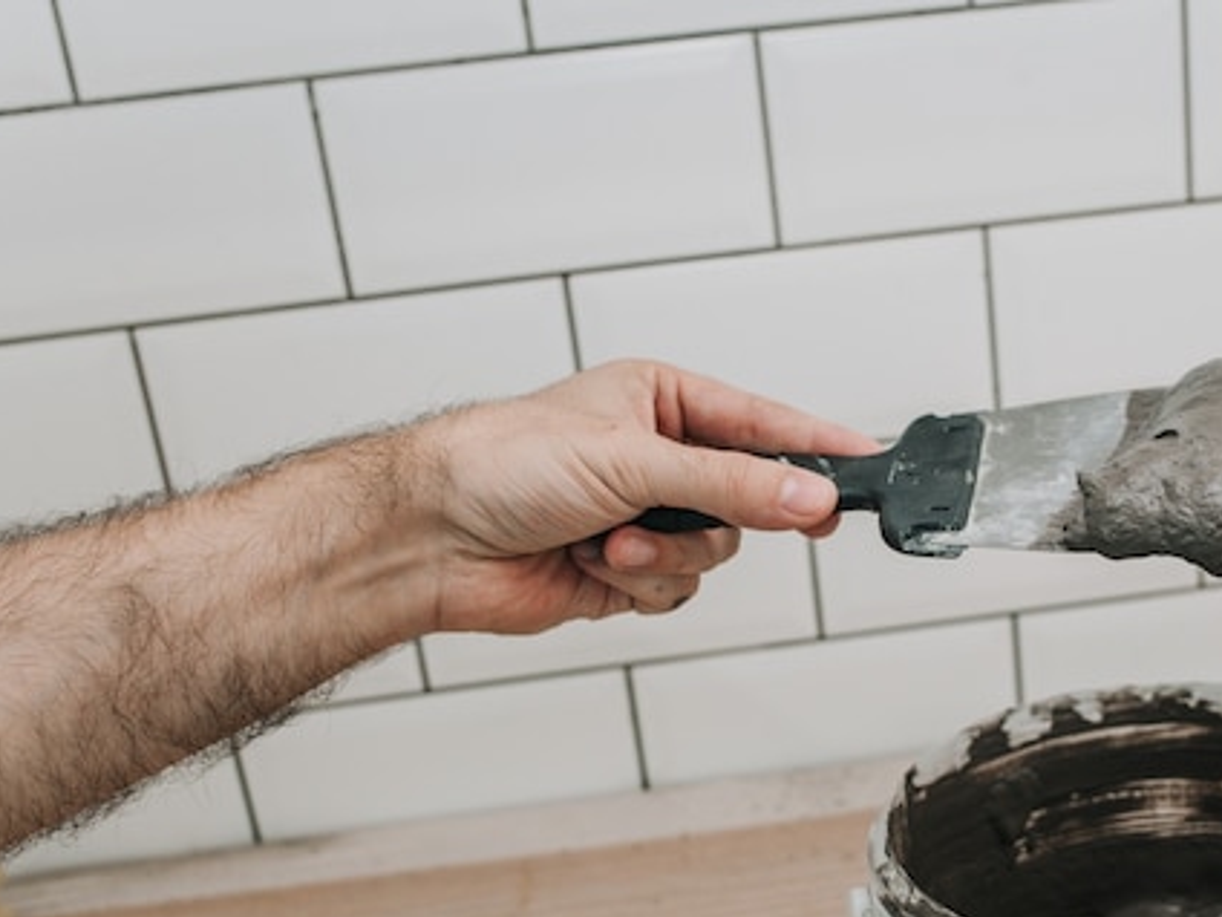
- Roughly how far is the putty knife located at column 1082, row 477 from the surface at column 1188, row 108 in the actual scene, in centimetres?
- 26.8 cm
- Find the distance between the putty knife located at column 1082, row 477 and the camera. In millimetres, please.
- 742 mm
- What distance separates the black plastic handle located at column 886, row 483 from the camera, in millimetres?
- 773 mm
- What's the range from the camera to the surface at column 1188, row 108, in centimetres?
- 95.5 cm
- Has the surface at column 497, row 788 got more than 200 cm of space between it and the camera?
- Nope
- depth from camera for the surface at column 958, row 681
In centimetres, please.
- 102.4 cm
